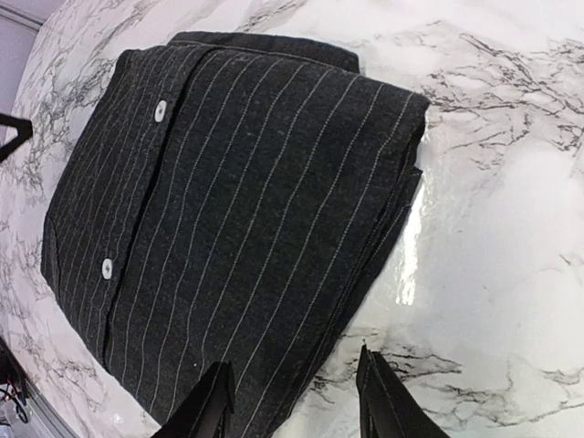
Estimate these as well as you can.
How far off is pixel 220,368 from whoever took this picture in inches?
3.3
Which has the lower depth value, pixel 87,406 or pixel 321,206?
pixel 321,206
What depth does the camera see pixel 361,173 at in inches?
4.3
Pixel 361,173 to pixel 498,199, how far in inches?
2.5
What is the distance between the camera and pixel 226,239 in inches?
5.0
Along the viewing direction, how far away is pixel 71,73 in inches?
12.6
